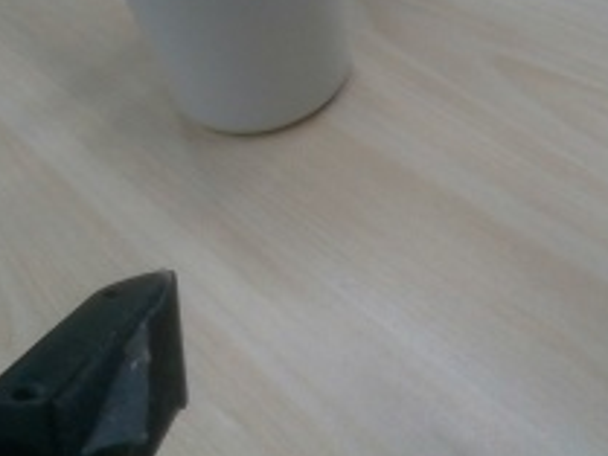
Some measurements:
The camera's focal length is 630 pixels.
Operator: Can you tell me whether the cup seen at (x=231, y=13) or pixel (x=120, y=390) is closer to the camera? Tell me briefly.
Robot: Pixel (x=120, y=390), I think.
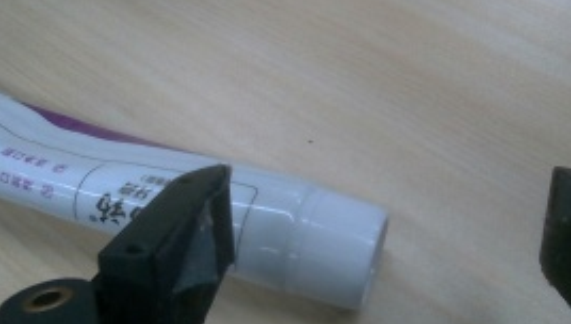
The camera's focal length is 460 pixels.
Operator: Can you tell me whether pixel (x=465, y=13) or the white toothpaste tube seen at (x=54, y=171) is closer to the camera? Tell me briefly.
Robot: The white toothpaste tube seen at (x=54, y=171), I think.
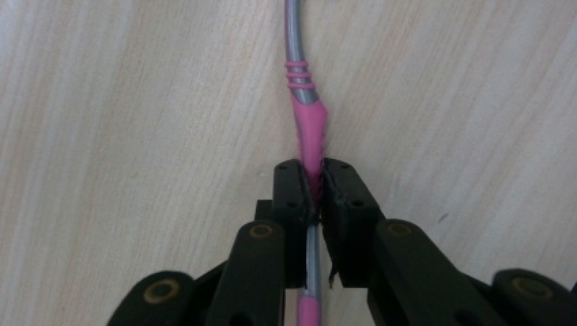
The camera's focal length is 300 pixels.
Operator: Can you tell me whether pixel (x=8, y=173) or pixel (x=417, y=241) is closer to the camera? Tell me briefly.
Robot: Pixel (x=417, y=241), I think.
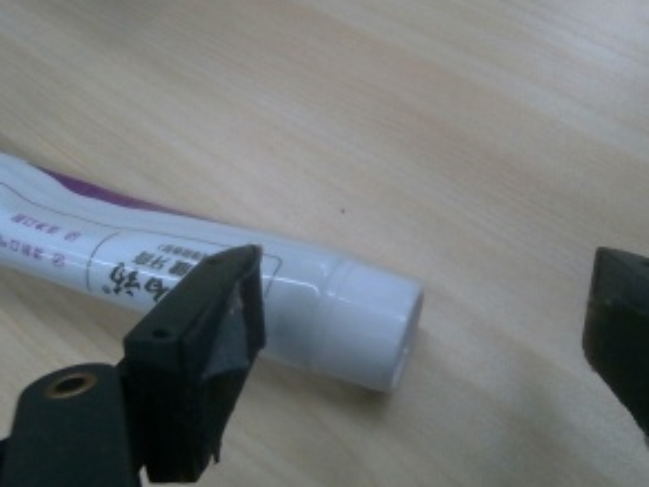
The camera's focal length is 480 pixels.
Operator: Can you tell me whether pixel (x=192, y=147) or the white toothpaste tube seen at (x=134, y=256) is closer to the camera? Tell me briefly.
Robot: The white toothpaste tube seen at (x=134, y=256), I think.
